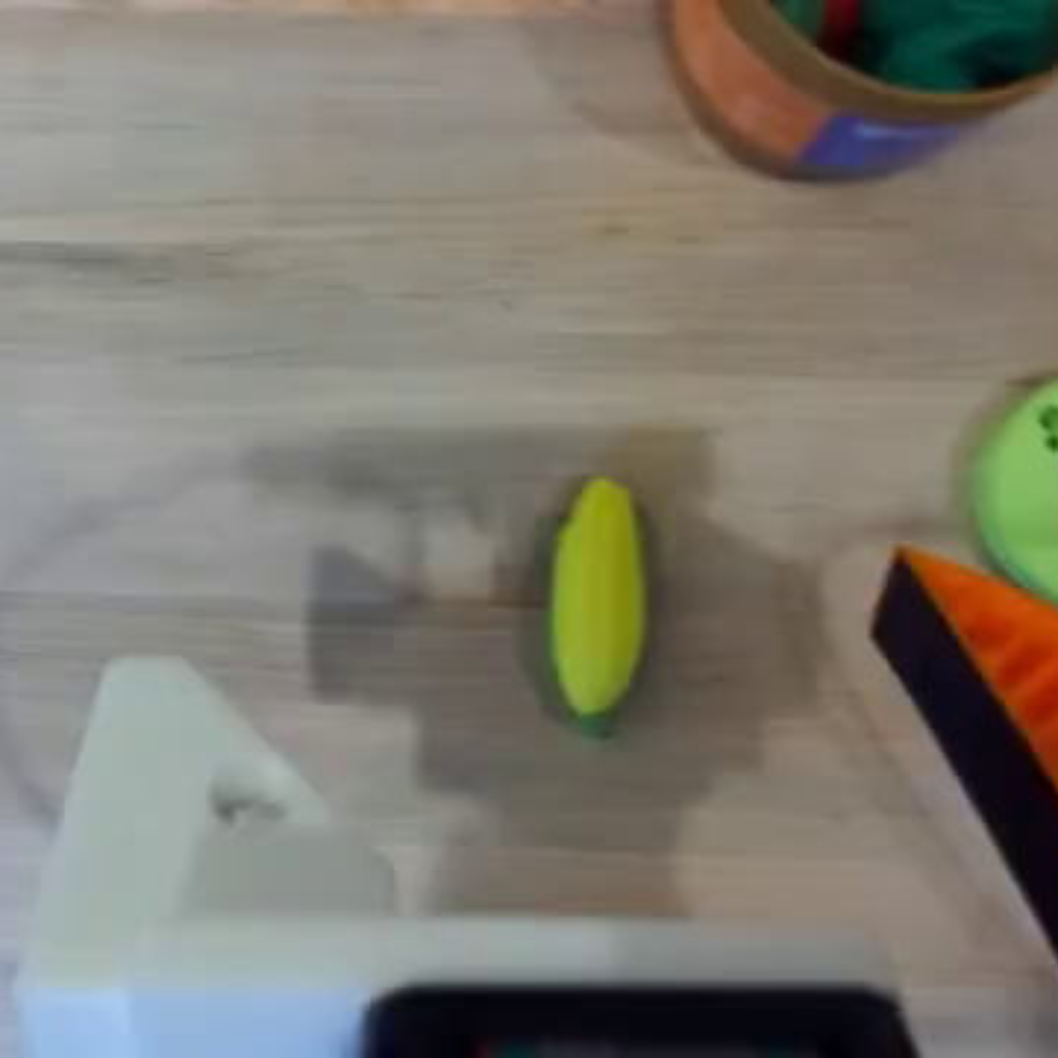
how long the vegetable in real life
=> 9.2 centimetres
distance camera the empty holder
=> 35.0 centimetres
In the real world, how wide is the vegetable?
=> 3.2 centimetres
